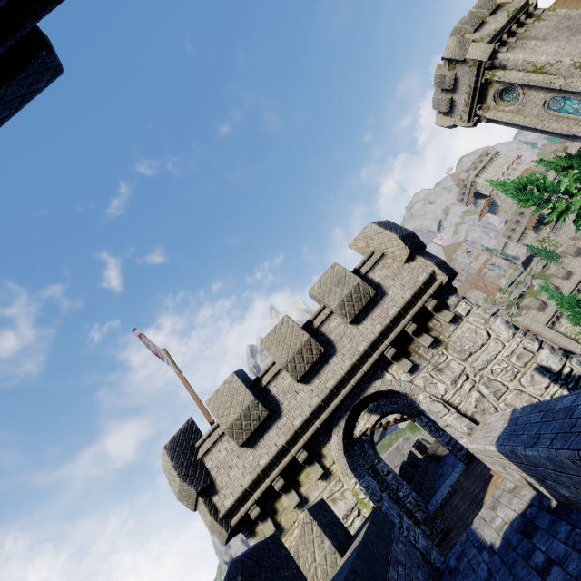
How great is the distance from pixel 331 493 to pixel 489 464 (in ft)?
13.3

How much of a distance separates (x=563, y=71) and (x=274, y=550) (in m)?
33.1

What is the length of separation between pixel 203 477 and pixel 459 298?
381 inches

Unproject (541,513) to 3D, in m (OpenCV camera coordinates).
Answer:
(4.07, 3.61, 4.71)

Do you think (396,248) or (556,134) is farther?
(556,134)

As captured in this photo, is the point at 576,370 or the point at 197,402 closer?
the point at 576,370

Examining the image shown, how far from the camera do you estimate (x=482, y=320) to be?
866 centimetres

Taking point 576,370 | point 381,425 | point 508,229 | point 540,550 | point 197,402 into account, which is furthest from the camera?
point 508,229

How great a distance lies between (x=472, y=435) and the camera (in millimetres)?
7359

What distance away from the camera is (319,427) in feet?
28.1

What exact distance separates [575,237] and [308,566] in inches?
2234

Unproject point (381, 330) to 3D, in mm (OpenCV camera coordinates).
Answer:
(2829, 1253, 9008)

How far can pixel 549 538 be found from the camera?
13.6ft

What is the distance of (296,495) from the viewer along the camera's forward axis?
8203 millimetres

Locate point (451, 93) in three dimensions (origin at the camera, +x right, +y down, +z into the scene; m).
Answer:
(15.25, -18.61, 27.50)

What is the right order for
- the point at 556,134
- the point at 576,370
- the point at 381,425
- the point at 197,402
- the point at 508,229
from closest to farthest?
the point at 576,370
the point at 197,402
the point at 381,425
the point at 556,134
the point at 508,229

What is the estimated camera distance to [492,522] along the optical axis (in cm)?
602

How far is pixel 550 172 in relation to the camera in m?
55.8

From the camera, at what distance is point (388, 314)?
30.2 ft

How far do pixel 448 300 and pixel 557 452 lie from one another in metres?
6.89

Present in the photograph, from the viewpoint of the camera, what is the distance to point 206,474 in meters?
8.89

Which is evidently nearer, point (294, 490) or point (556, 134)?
point (294, 490)

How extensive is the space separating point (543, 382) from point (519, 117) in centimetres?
2821
